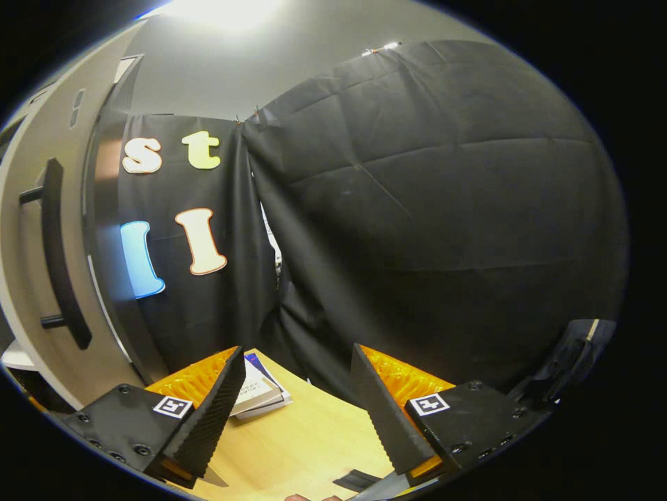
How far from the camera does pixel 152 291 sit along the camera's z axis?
55.2 cm

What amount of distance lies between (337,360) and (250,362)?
1.374 feet

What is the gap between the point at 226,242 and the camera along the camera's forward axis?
89.1cm

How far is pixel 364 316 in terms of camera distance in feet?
2.428

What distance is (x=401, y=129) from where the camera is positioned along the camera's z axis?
1.772 ft

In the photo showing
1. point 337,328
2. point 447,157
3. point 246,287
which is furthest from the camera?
point 246,287

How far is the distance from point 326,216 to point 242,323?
64.2 cm

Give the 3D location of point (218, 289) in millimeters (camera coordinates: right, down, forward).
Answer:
(-475, 184, 819)

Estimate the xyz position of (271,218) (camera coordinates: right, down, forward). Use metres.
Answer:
(-0.277, -0.167, 0.959)

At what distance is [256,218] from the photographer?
3.247ft

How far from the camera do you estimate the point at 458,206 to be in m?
0.503

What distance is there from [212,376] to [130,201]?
2.927ft

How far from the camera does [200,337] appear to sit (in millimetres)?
708

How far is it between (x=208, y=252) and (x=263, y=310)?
39.5cm

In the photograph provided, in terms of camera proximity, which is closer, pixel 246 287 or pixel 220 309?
pixel 220 309

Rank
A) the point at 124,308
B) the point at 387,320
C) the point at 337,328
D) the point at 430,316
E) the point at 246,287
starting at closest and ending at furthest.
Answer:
the point at 124,308 < the point at 430,316 < the point at 387,320 < the point at 337,328 < the point at 246,287

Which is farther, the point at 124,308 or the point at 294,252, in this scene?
the point at 294,252

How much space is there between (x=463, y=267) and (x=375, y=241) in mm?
277

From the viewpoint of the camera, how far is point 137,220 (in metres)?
0.583

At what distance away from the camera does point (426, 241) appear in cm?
57.5

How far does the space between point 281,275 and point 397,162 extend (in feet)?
2.531

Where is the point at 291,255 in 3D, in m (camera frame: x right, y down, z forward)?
(-0.175, 0.025, 0.910)

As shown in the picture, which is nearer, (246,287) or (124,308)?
(124,308)
